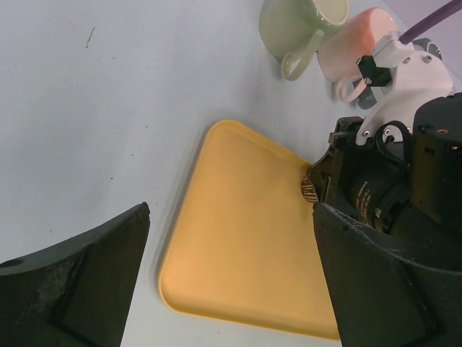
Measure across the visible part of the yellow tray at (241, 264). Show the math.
Real size ≈ 22.3 cm
Opposite edges: (246, 324), (277, 145)
Size in the image = √((277 − 246)² + (324 − 145)²) = 182 px
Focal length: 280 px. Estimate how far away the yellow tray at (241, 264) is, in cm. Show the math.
Distance from the camera = focal length × real size ÷ size in the image = 280 × 22.3 ÷ 182 = 34.3 cm
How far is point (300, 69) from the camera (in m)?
0.366
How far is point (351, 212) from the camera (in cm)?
25.5
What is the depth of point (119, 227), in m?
0.112
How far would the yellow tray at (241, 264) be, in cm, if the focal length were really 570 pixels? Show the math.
Distance from the camera = focal length × real size ÷ size in the image = 570 × 22.3 ÷ 182 = 69.8 cm
